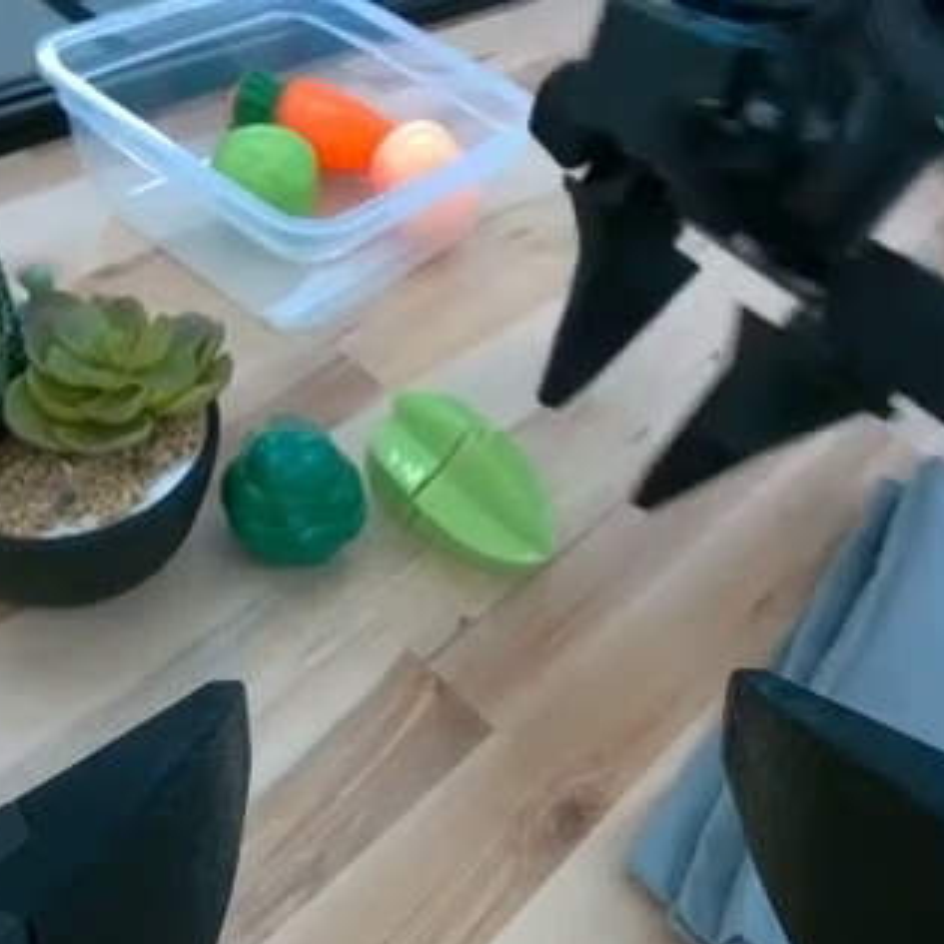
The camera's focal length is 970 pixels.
(1) By the rule that equal-sized things look smaller with distance, which of two equal-sized objects at these positions would seem largest, the tupperware or the dark-green toy pepper at 295,483?
Solution: the dark-green toy pepper
(2) If you covered the right half of this photo with your hand, would most of the tupperware still be visible?
Solution: yes
(3) If the tupperware were nudged slightly to the right in the image, would the gap between it and the dark-green toy pepper at 295,483 in the photo shrink?
Solution: yes
(4) Using the usual image convention with the origin at the top-left corner, which has a greater row index: the tupperware or the dark-green toy pepper at 295,483?
Solution: the dark-green toy pepper
(5) Which half of the photo, right or left, would you crop off to get rid of the dark-green toy pepper at 295,483?
Solution: left
(6) Measuring in pixels up from the bottom edge of the photo, is the tupperware at a lesser height than the dark-green toy pepper at 295,483?
Solution: no
